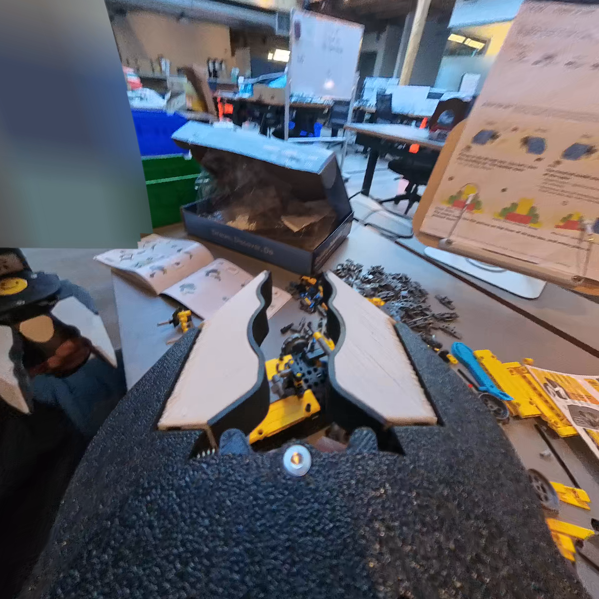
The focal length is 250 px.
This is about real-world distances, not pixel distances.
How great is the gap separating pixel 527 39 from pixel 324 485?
73.0 centimetres

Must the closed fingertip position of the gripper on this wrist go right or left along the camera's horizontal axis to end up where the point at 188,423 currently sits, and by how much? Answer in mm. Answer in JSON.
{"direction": "left", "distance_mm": 27}

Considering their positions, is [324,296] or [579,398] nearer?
[324,296]

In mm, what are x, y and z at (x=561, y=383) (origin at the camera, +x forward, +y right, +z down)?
(320, 333, 107)

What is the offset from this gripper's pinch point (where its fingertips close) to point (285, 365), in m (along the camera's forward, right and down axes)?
(0.107, -0.014, 0.083)

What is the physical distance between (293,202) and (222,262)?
0.708 ft

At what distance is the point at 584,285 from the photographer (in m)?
0.405

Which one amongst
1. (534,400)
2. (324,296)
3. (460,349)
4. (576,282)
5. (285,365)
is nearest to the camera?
(324,296)

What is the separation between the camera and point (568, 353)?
0.374 meters

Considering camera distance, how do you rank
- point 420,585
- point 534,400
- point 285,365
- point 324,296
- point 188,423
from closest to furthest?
point 420,585, point 188,423, point 324,296, point 285,365, point 534,400

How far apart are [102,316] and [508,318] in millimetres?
1556

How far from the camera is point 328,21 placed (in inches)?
97.48

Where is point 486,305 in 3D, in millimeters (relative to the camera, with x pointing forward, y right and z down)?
(451, 336, 10)

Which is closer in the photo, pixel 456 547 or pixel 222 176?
pixel 456 547

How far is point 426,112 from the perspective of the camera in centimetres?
403.8

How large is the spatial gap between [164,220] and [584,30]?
84.4 centimetres

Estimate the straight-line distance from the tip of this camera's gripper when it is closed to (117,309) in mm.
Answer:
359

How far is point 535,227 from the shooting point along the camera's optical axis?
42.2 centimetres

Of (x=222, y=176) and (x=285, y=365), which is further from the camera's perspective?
(x=222, y=176)

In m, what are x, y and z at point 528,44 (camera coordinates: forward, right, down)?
(0.431, 0.393, -0.438)

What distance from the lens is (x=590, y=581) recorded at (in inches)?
7.42

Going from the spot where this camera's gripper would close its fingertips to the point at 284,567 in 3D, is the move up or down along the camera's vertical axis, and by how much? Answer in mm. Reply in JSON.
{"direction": "down", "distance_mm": 55}

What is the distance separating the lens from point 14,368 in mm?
210

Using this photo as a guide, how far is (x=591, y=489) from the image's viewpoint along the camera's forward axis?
240 millimetres

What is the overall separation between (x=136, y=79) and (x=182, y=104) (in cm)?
315.6

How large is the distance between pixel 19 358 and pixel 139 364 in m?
0.105

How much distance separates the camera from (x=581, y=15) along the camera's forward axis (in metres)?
0.418
